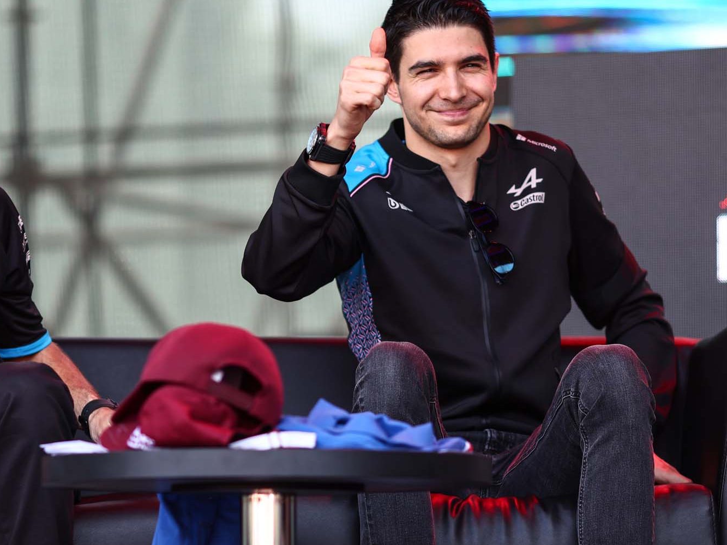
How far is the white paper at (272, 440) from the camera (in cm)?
764.0
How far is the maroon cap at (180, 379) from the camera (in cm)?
764.7
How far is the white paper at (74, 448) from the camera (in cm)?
771.4
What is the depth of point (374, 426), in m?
7.680
